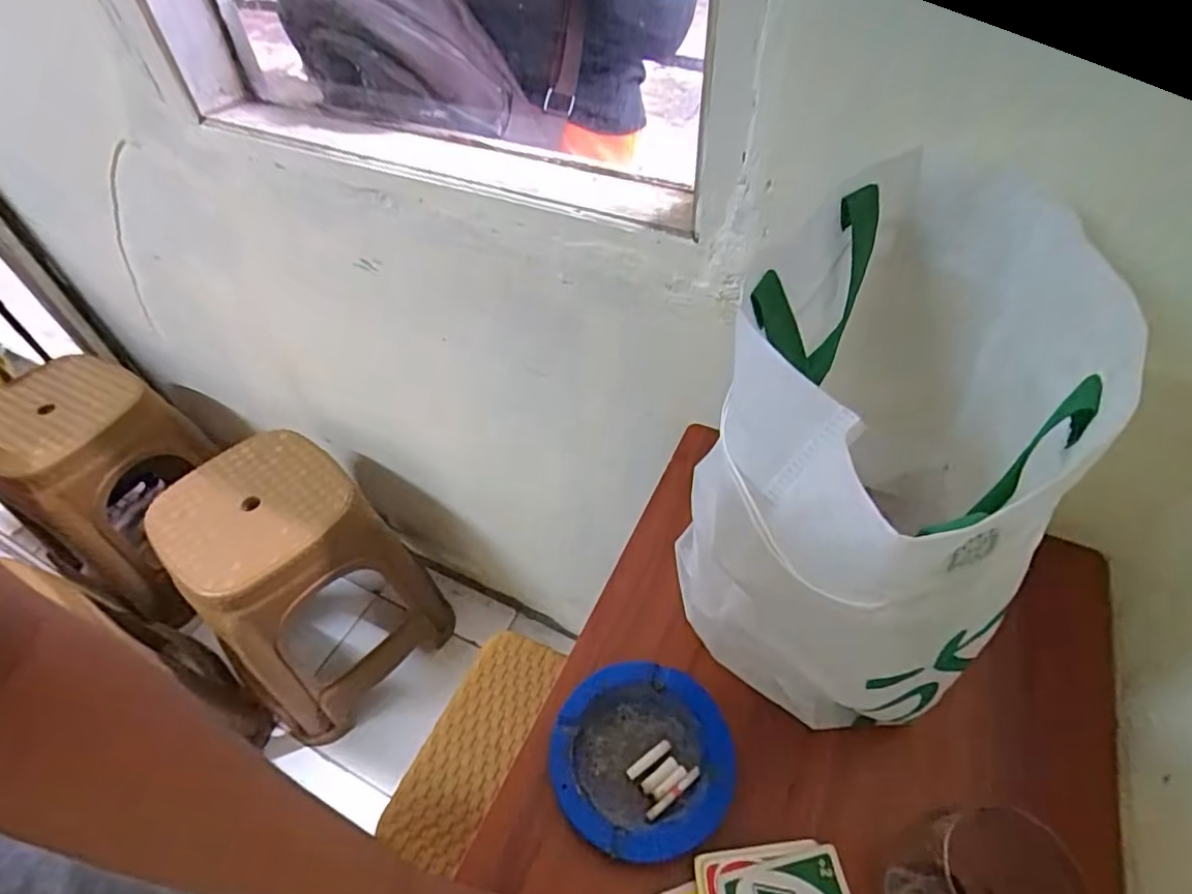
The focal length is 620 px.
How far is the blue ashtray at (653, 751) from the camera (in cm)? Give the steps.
Opposite edges: (641, 661), (641, 864)
Actual size ≈ 14.9 cm
Size in pixels = 864 − 661 = 203 px
Distance = focal length × actual size ÷ size in pixels = 620 × 14.9 ÷ 203 = 45.5 cm
